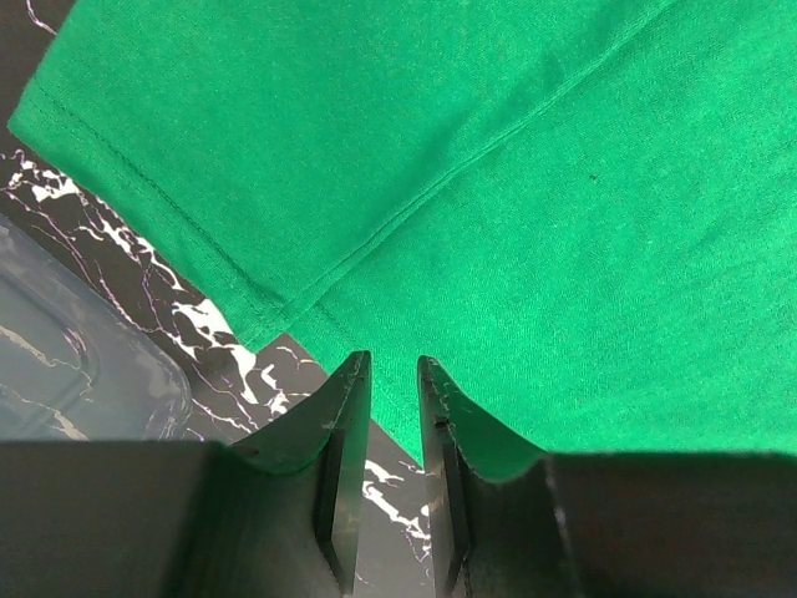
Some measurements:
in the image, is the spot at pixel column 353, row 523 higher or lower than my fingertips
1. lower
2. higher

1

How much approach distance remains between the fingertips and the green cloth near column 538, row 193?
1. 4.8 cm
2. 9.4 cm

1

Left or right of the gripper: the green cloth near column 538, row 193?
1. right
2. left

1

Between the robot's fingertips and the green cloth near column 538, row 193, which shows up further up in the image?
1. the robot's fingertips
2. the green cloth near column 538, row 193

2

